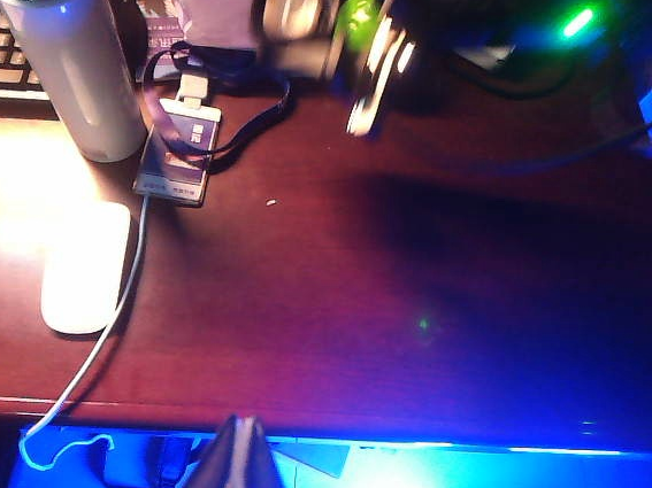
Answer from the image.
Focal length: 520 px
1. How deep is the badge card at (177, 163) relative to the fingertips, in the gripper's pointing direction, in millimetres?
About 372 millimetres.
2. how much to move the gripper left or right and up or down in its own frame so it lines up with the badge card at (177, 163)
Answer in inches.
It's 3.9 inches to the left and 4.3 inches down in the gripper's frame.
